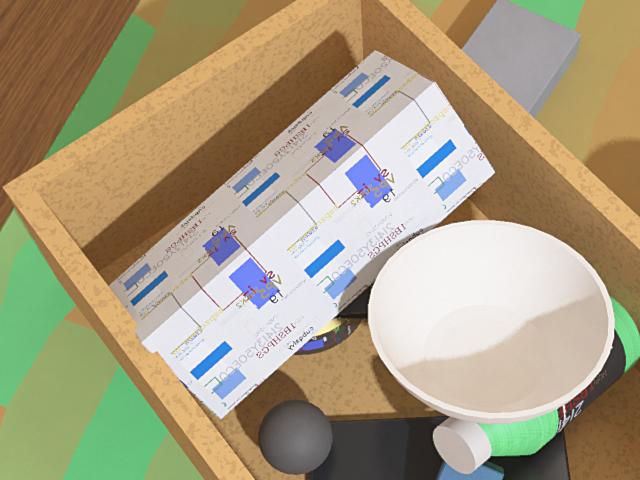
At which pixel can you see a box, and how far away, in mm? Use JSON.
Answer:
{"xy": [301, 230], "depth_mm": 602}

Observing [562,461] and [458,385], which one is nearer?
[458,385]

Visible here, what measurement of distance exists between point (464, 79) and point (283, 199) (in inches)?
5.43

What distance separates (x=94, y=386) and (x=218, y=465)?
179 mm

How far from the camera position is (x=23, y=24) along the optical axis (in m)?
1.778

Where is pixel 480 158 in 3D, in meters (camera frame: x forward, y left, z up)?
(0.631, -0.088, 0.045)

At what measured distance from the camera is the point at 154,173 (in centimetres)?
71.0

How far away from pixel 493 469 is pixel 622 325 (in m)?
0.111

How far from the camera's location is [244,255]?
1.949 feet

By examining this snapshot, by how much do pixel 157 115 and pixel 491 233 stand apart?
205mm

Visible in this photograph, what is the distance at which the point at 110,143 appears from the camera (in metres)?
0.659

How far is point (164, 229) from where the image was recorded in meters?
0.763

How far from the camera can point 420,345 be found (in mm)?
623

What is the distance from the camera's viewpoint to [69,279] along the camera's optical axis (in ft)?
2.066

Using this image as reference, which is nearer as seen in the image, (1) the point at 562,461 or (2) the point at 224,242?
(2) the point at 224,242

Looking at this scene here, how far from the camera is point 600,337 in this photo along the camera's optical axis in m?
0.587

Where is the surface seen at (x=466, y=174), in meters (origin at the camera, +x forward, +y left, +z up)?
(0.631, -0.081, 0.036)

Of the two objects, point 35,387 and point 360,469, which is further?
point 35,387
